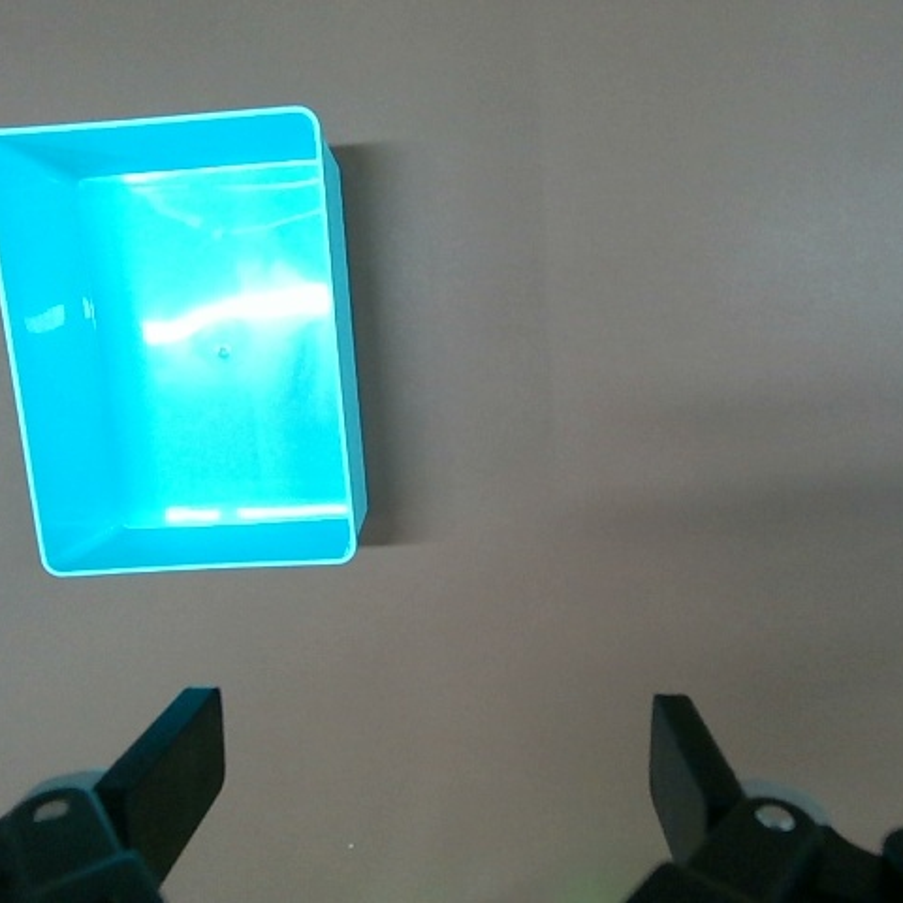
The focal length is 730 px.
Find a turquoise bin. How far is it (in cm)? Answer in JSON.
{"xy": [170, 264], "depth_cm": 60.5}
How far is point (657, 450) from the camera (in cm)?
62.2
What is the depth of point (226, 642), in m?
0.658
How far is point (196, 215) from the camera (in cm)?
59.8
